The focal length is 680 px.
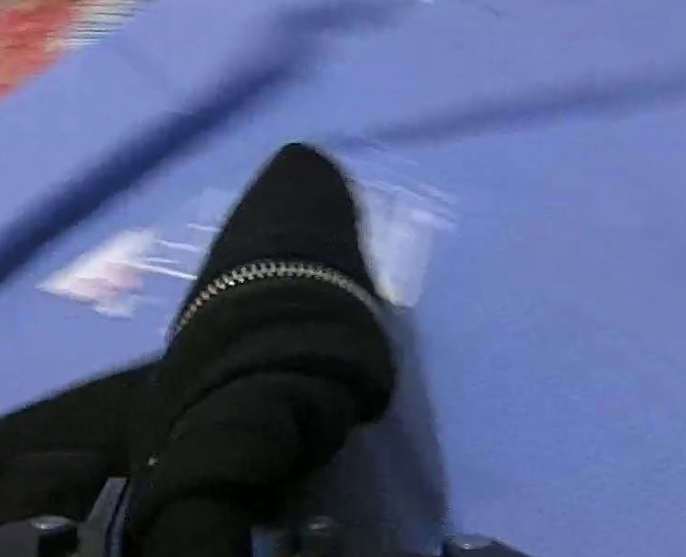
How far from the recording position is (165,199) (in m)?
0.500

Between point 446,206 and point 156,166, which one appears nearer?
point 446,206

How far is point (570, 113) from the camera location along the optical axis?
0.353 m

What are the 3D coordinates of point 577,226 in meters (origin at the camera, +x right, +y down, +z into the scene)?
(0.103, -0.023, 0.293)

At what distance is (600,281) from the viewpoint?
10.43 inches

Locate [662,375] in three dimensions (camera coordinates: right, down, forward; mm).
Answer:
(112, 30, 222)

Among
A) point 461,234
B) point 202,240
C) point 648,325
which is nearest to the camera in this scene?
point 648,325

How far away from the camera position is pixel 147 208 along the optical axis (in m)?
0.502

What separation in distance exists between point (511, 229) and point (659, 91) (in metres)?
0.122

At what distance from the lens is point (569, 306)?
262mm

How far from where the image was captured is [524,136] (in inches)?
14.08

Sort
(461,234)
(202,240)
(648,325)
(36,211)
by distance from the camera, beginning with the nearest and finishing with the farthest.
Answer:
1. (648,325)
2. (461,234)
3. (202,240)
4. (36,211)

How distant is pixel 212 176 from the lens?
49.3 centimetres

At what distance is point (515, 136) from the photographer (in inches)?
14.31

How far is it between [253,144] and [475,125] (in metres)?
0.184

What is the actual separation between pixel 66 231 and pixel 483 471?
1.396 feet

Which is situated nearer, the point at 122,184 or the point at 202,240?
the point at 202,240

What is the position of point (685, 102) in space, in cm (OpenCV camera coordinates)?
(17.9, -9.0, 31.8)

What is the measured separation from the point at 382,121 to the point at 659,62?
179 mm

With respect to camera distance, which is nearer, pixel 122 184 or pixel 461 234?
pixel 461 234

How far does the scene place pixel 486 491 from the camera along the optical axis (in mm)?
217

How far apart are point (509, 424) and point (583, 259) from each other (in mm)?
83

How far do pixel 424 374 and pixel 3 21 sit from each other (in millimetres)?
880
